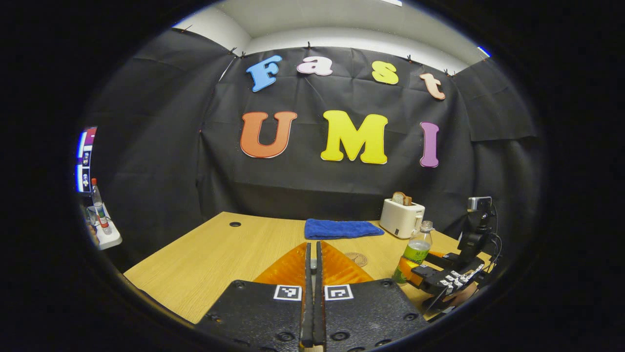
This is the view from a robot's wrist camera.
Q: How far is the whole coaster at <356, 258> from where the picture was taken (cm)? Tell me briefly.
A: From the lens, the whole coaster at <356, 258> is about 41.2cm away.
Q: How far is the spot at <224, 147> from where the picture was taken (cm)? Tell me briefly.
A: From the lens, the spot at <224, 147> is about 73.2cm away.
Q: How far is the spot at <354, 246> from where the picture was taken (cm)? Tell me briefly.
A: From the lens, the spot at <354, 246> is about 49.8cm away.
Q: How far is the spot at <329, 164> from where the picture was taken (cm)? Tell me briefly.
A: From the lens, the spot at <329, 164> is about 72.6cm away.
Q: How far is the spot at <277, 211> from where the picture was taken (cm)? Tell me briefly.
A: From the lens, the spot at <277, 211> is about 73.9cm away.
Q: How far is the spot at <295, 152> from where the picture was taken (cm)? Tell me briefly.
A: From the lens, the spot at <295, 152> is about 73.5cm away.
